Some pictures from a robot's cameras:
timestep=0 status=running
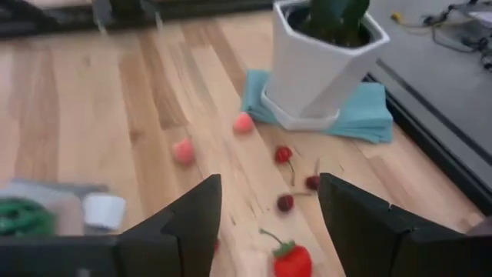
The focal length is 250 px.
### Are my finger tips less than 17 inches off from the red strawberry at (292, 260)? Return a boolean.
True

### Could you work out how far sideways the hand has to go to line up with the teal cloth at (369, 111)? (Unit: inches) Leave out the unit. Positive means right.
7.0

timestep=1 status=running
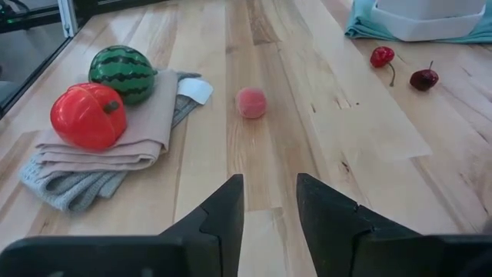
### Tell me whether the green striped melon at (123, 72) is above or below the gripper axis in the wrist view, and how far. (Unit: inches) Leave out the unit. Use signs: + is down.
-1.3

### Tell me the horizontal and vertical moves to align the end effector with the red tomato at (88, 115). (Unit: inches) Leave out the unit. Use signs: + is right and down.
[-5.6, -0.1]

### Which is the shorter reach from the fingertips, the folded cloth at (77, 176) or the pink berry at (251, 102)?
pink berry

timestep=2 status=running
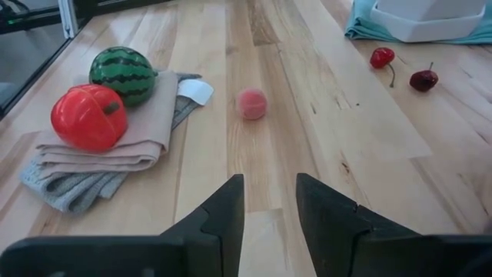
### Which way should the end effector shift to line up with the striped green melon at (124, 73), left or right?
left

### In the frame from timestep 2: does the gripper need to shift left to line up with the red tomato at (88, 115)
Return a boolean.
True

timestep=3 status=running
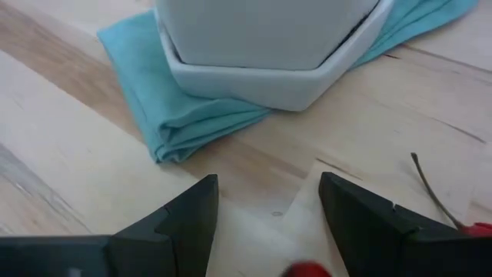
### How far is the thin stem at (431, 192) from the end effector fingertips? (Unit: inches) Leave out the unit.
2.7

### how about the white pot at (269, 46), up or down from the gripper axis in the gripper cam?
up

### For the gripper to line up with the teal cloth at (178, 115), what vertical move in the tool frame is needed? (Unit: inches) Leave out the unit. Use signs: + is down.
-1.1

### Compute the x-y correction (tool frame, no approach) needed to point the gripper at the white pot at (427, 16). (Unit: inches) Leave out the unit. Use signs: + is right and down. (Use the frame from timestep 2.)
[7.8, -3.5]

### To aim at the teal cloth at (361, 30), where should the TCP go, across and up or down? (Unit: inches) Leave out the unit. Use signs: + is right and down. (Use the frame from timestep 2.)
[5.6, -3.0]

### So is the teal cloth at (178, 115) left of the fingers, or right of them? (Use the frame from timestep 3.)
left

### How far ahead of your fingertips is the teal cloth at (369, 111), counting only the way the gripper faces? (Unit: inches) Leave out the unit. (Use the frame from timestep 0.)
10.9

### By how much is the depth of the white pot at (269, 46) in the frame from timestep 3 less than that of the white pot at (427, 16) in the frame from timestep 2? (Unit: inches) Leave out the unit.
7.5

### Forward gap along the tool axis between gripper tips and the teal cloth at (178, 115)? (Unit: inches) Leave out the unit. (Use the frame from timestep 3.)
0.4

